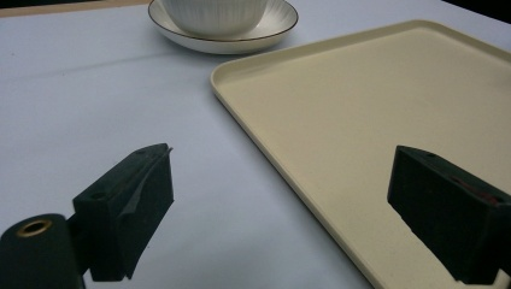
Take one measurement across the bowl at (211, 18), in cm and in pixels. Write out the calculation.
Real size ≈ 9.2 cm
Edges: (171, 18), (260, 18)
Apparent size = 260 - 171 = 89 px
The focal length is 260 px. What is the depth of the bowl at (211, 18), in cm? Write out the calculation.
Depth = focal length * real size / apparent size = 260 * 9.2 / 89 = 26.9 cm
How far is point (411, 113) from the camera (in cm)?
25.5
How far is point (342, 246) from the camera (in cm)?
15.1
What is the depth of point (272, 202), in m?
0.176
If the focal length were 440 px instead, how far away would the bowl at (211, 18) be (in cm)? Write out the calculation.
Depth = focal length * real size / apparent size = 440 * 9.2 / 89 = 45.5 cm
